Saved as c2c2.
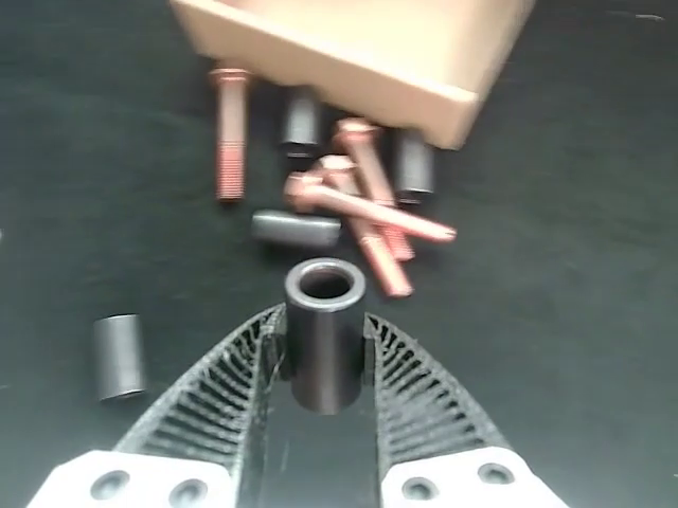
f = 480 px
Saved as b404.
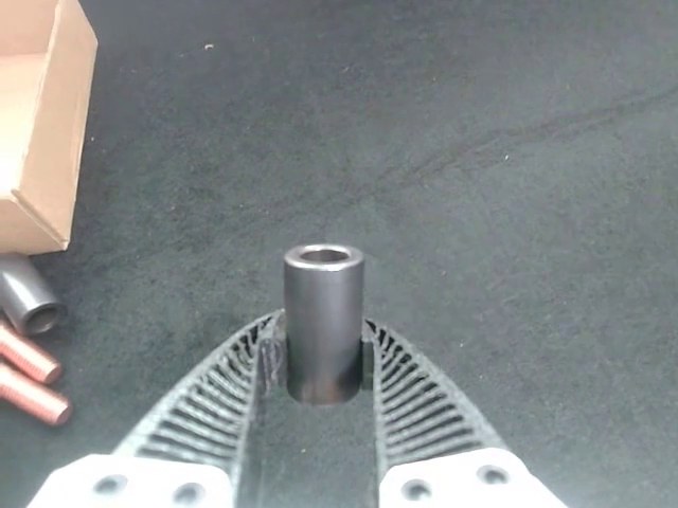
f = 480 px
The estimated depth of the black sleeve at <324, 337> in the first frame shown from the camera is 115 millimeters.
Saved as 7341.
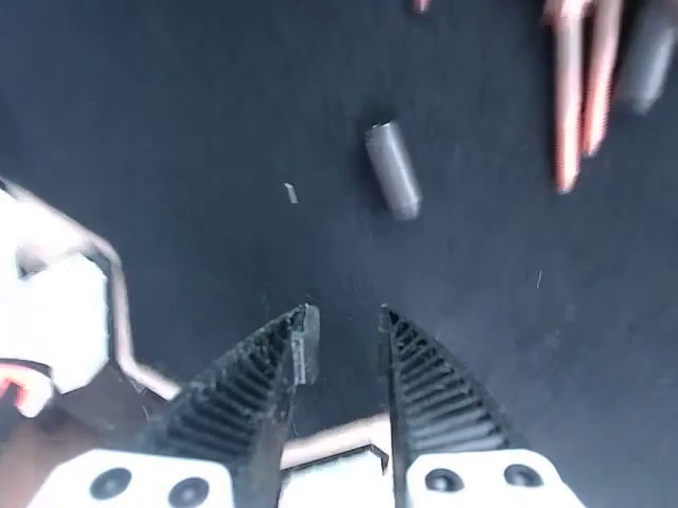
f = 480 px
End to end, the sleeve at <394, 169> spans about 47 millimeters.
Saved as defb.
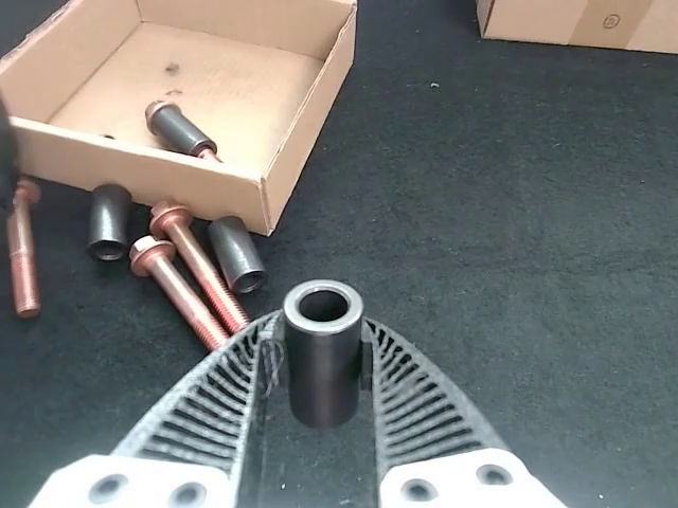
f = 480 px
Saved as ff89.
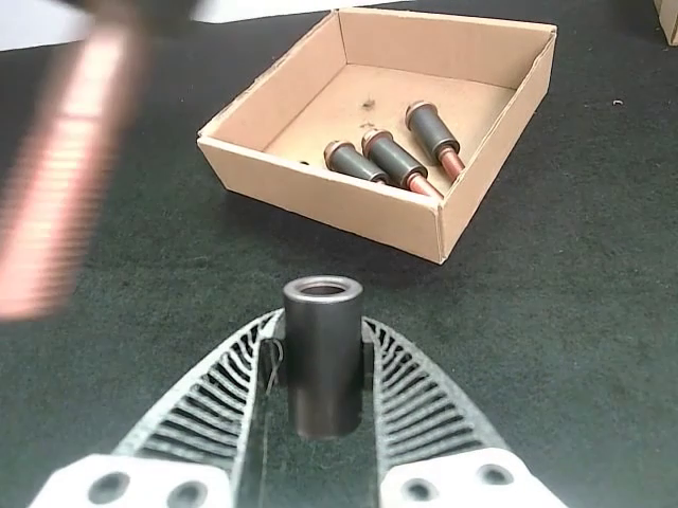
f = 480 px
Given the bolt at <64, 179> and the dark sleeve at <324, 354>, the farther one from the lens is the bolt.
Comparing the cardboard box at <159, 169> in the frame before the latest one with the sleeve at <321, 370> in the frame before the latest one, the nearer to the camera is the sleeve.
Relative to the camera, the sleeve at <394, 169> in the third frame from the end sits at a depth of 216 millimeters.
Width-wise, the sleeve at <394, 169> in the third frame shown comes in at 17 millimeters.
